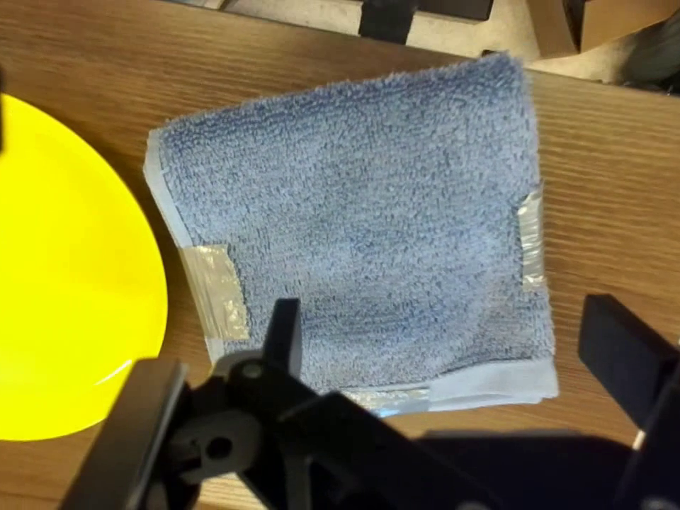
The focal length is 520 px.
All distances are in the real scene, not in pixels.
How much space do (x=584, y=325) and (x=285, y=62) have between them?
0.173 m

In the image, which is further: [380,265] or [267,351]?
[380,265]

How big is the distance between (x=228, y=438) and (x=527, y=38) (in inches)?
36.27

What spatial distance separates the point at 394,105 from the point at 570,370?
7.13 inches

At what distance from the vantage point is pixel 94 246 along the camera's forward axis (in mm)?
274

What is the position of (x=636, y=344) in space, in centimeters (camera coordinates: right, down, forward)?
(7.5, 2.3, 12.9)

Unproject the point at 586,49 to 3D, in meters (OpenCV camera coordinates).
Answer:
(0.371, -0.308, 0.773)

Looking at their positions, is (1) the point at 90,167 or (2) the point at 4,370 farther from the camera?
(2) the point at 4,370

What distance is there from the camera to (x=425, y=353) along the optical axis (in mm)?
268

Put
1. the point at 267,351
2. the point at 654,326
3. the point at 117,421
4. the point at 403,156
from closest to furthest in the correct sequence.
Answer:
the point at 117,421, the point at 267,351, the point at 403,156, the point at 654,326

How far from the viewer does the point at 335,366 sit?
0.274 meters

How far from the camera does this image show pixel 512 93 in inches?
8.32

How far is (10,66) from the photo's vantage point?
252 millimetres

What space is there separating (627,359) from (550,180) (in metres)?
0.141

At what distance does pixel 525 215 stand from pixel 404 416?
13.9 centimetres

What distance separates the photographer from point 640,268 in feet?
0.876

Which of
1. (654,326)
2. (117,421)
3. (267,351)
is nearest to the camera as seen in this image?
(117,421)

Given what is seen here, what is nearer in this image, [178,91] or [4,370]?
[178,91]

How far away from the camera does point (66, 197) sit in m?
0.266

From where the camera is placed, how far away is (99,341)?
0.292 m

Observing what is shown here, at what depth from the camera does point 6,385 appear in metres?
0.303

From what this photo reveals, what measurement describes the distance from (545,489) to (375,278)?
0.575ft

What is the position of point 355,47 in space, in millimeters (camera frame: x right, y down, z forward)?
(7, -95, 239)
